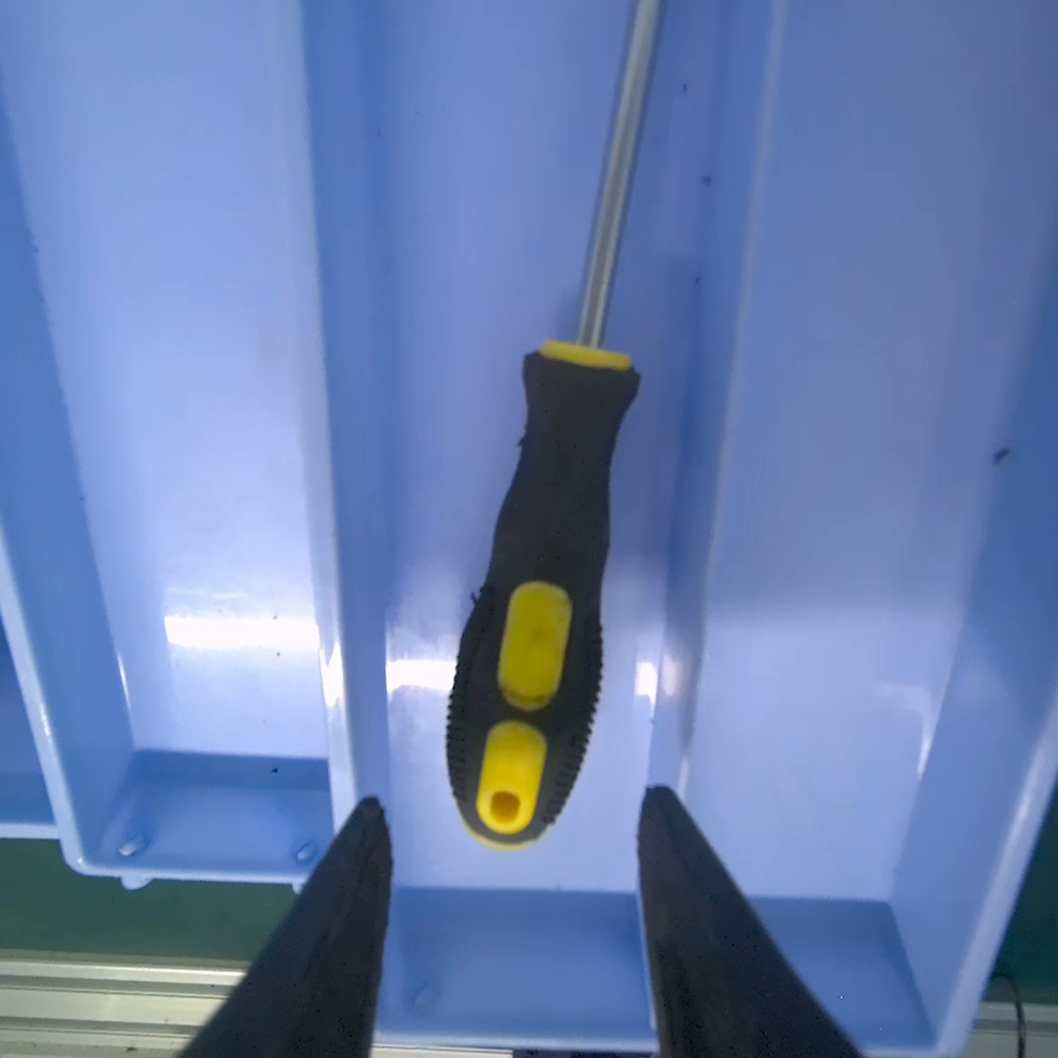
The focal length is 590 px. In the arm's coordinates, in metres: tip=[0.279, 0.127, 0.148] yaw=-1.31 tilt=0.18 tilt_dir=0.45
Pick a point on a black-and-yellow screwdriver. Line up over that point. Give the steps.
Black-and-yellow screwdriver: at (577, 413)
Spot straight below the gripper: (493, 824)
Gap right in the picture ≈ 0.014 m
Gap up in the picture ≈ 0.061 m
Picture right, in the arm's axes = (cos(yaw), sin(yaw)) = (cos(-1.31), sin(-1.31)) = (0.258, -0.966)
Picture up, in the arm's axes = (-sin(yaw), cos(yaw)) = (0.966, 0.258)
Move = gap right * picture right + gap up * picture up = 0.014 * (0.258, -0.966) + 0.061 * (0.966, 0.258) = (0.063, 0.002) m
New position = tip + move = (0.279, 0.127) + (0.063, 0.002) = (0.342, 0.129) m
Distance to move = sqrt(0.063^2 + 0.002^2) = 0.063 m
Lined up to begin with (within 0.02 m)? 0.063 >= 0.02, so no
